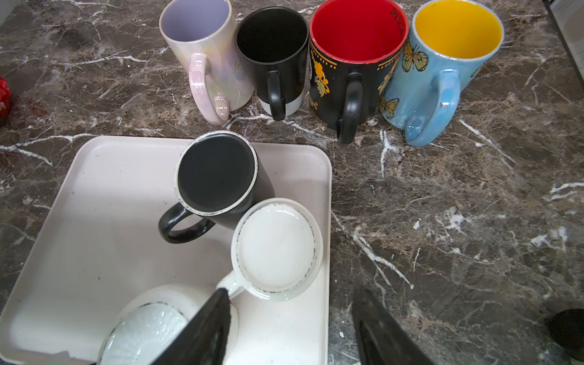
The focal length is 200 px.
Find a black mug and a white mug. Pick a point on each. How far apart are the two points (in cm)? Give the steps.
Black mug: at (222, 180), depth ≈ 18.5 cm
White mug: at (276, 242), depth ≈ 17.7 cm
Gap across the image ≈ 7.1 cm
Depth gap = 18.5 - 17.7 = 0.8 cm
Total distance = √(gap across the image² + depth gap²) = √(7.1² + 0.8²) = 7.1 cm
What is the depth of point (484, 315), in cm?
21.8
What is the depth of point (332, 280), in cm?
23.9
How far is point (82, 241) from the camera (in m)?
0.274
